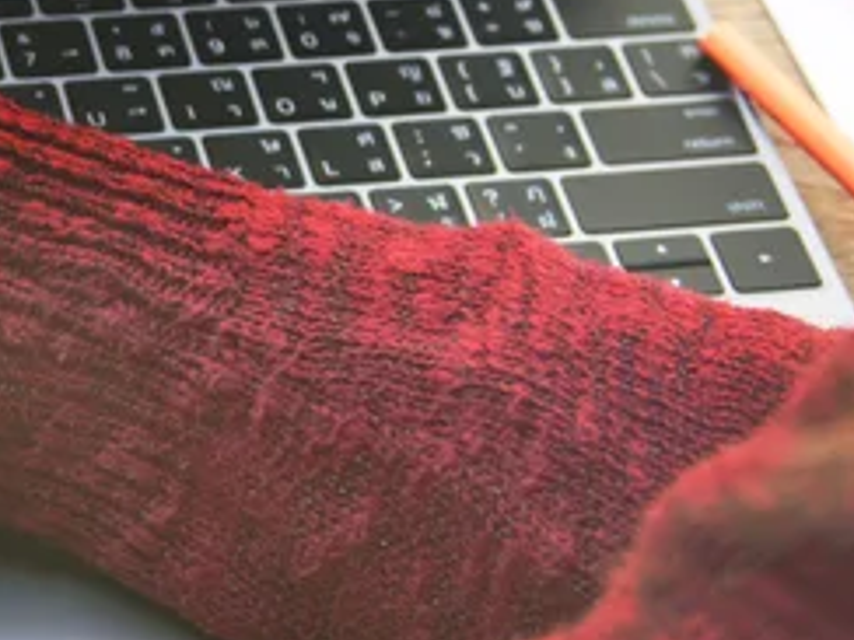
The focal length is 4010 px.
Report the depth value at the laptop keyboard near (397,96).
(a) 148 centimeters
(b) 23 centimeters
(c) 42 centimeters
(d) 79 centimeters
Answer: (d) 79 centimeters
Guess how far the spot at (222,75) is from the lens.
(a) 79 centimeters
(b) 592 centimeters
(c) 303 centimeters
(d) 155 centimeters
Answer: (a) 79 centimeters
Camera distance of the keyboard key near (673,197)?
(a) 639 centimeters
(b) 157 centimeters
(c) 317 centimeters
(d) 78 centimeters
Answer: (d) 78 centimeters
The spot at (169,526) is less than 120 centimeters from camera, true?
(a) Yes
(b) No
Answer: (a) Yes
From the viewpoint of this shot, is the spot at (523,526) under 30 centimeters away?
(a) Yes
(b) No
Answer: (b) No
Checking: how far is the spot at (348,288) from my camera right now?
(a) 72 centimeters
(b) 41 centimeters
Answer: (a) 72 centimeters
